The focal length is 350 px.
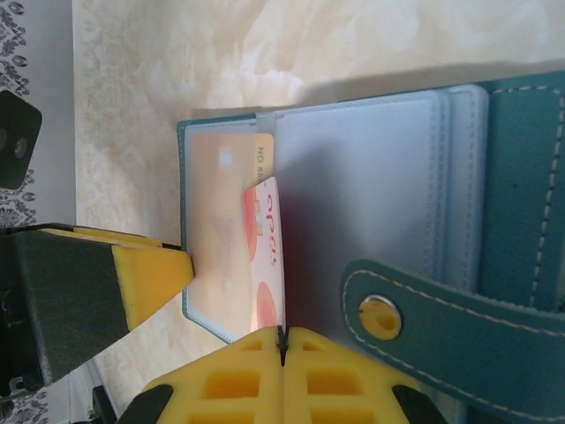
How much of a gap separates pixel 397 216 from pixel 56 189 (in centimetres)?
55.3

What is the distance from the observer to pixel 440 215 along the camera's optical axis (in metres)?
0.076

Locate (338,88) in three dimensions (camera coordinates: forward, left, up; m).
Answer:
(0.107, -0.017, 0.039)

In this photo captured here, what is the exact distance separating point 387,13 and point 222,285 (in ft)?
0.382

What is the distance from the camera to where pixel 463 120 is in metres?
0.071

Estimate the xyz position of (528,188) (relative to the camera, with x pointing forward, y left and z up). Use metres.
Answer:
(0.066, -0.047, 0.005)

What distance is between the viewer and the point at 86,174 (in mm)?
381

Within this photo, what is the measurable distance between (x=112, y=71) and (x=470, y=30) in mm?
282

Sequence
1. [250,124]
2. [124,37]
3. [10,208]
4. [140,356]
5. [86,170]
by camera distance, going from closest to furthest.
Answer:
[250,124] → [124,37] → [140,356] → [86,170] → [10,208]

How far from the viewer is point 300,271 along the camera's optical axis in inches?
4.51

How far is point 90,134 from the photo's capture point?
35.2 centimetres

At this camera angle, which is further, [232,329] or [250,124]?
[232,329]

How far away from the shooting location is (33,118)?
6.51 inches

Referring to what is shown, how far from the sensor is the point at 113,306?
137 millimetres

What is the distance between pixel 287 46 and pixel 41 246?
11.8cm

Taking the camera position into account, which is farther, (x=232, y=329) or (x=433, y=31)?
(x=232, y=329)

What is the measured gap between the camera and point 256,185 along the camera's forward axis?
116mm
